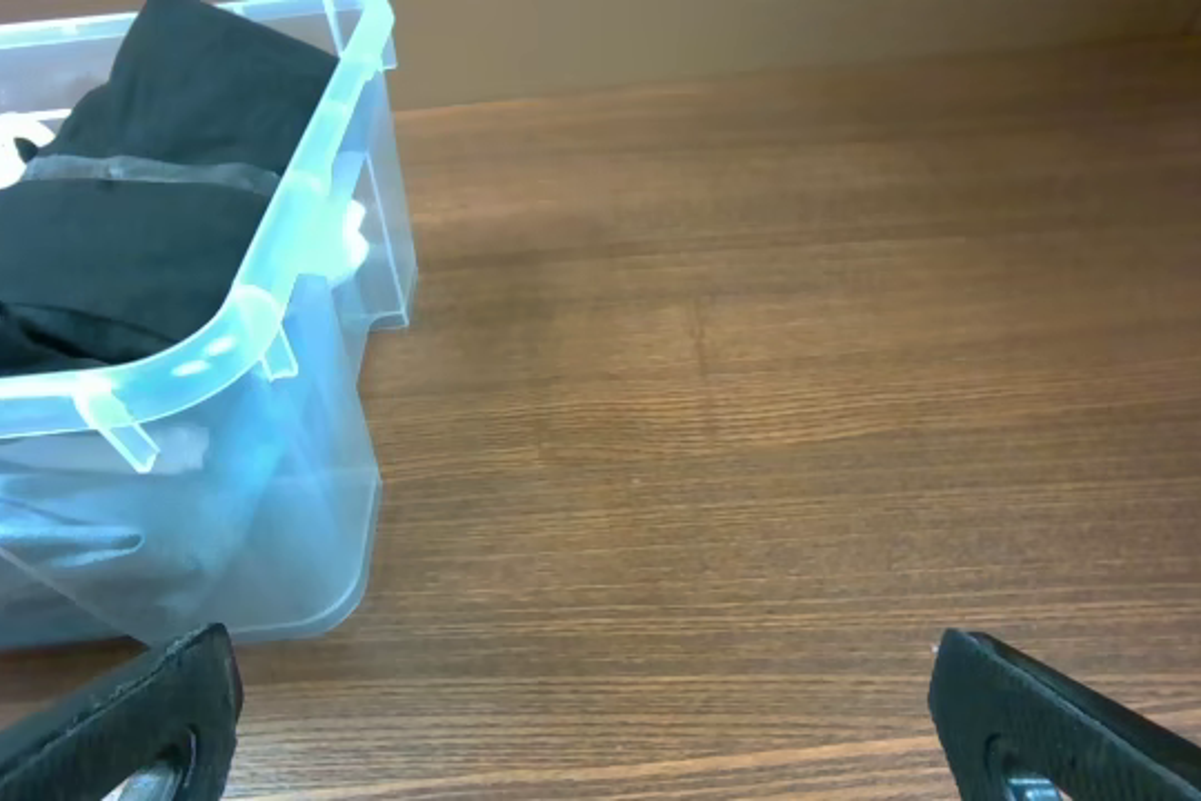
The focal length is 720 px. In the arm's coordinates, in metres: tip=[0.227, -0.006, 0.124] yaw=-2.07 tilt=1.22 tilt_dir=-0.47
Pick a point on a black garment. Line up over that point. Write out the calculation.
Black garment: pixel (72, 274)
Where the gripper would land: below the picture
Gap right in the picture ≈ -0.160 m
Gap up in the picture ≈ 0.130 m
Picture right, in the arm's axes = (cos(yaw), sin(yaw)) = (cos(-2.07), sin(-2.07)) = (-0.479, -0.878)
Picture up, in the arm's axes = (-sin(yaw), cos(yaw)) = (0.878, -0.479)
Move = gap right · picture right + gap up · picture up = -0.160 · (-0.479, -0.878) + 0.130 · (0.878, -0.479) = (0.191, 0.078) m
Goal = tip + move = (0.227, -0.006) + (0.191, 0.078) = (0.418, 0.072) m
Distance to move = √(0.191² + 0.078²) = 0.206 m
Lined up to begin with (within 0.02 m)? 0.206 ≥ 0.02, so no
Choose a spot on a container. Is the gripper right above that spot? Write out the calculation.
Container: pixel (136, 499)
Where the gripper would land: below the picture
Gap right in the picture ≈ -0.126 m
Gap up in the picture ≈ 0.071 m
Picture right, in the arm's axes = (cos(yaw), sin(yaw)) = (cos(-2.07), sin(-2.07)) = (-0.479, -0.878)
Picture up, in the arm's axes = (-sin(yaw), cos(yaw)) = (0.878, -0.479)
Move = gap right · picture right + gap up · picture up = -0.126 · (-0.479, -0.878) + 0.071 · (0.878, -0.479) = (0.123, 0.077) m
Goal = tip + move = (0.227, -0.006) + (0.123, 0.077) = (0.350, 0.071) m
Distance to move = √(0.123² + 0.077²) = 0.145 m
Lined up (within 0.02 m)? 0.145 ≥ 0.02, so no
